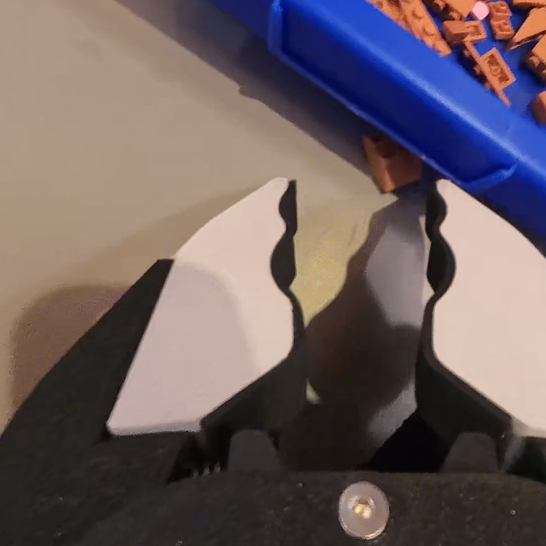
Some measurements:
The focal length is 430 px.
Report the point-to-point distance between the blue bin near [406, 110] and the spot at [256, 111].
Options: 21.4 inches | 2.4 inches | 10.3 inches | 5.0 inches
2.4 inches

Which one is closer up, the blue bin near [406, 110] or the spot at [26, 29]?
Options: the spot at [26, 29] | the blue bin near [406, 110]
the blue bin near [406, 110]

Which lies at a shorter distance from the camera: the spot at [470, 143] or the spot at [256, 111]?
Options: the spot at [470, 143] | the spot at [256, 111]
the spot at [470, 143]

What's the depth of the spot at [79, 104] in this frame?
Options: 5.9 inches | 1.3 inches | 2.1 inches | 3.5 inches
5.9 inches

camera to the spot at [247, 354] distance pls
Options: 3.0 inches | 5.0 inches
3.0 inches

